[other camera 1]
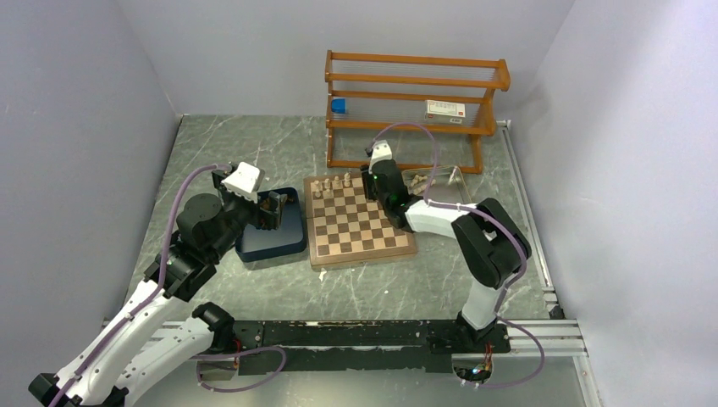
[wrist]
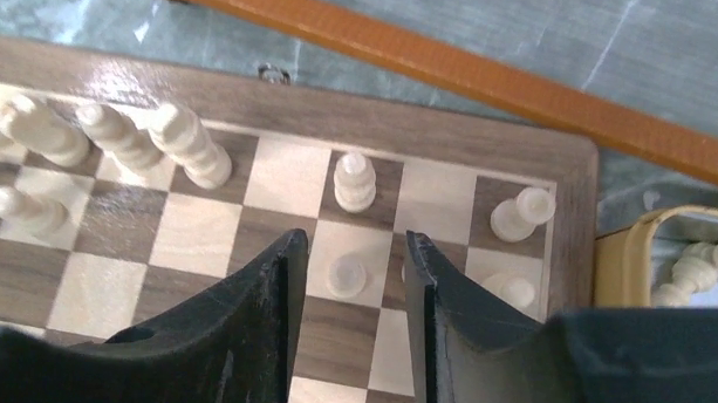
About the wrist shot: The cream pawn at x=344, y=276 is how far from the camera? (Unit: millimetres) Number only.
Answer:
199
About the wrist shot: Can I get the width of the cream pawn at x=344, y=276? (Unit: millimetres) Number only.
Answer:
15
